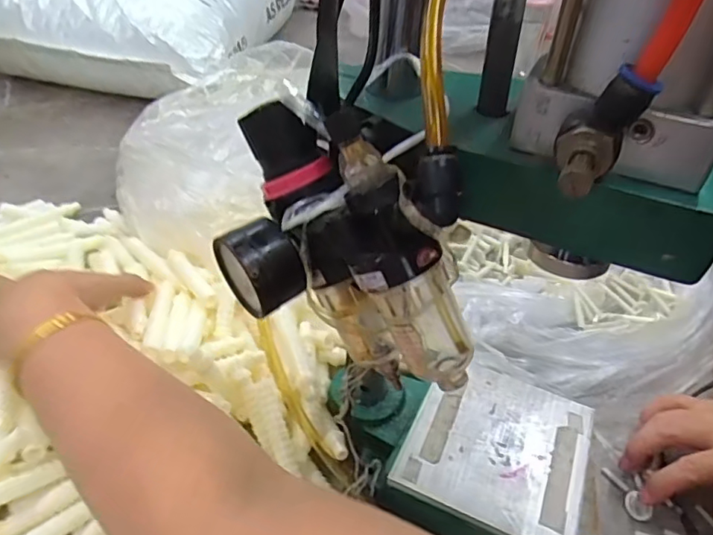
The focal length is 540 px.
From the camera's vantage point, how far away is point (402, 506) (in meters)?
0.367

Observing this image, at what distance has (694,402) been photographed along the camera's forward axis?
0.409 meters

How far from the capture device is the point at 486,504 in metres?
0.346

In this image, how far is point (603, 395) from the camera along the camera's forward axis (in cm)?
44.5

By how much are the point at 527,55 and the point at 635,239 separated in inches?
30.93

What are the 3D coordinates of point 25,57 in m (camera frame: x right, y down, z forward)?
(-0.508, -0.325, 0.845)

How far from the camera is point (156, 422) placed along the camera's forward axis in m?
0.252

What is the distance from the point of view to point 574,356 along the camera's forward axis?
47.3 cm

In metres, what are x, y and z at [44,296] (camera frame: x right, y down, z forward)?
(-0.198, 0.018, 0.351)

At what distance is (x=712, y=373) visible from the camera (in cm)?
46.9

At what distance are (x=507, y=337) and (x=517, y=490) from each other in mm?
155

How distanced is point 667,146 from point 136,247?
46.8cm

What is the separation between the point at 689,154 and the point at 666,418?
0.913 ft

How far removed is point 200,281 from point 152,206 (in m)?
0.080

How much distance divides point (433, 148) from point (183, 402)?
0.182m

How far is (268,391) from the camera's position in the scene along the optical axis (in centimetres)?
40.2

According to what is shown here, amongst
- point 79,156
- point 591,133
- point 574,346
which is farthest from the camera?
point 79,156

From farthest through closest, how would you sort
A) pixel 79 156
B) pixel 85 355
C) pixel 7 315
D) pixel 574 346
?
1. pixel 79 156
2. pixel 574 346
3. pixel 7 315
4. pixel 85 355

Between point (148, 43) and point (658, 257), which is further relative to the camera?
point (148, 43)

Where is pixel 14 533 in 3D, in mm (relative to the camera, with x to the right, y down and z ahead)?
(-217, 169, 355)

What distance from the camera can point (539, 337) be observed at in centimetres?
47.6

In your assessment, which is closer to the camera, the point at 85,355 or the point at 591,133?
the point at 591,133
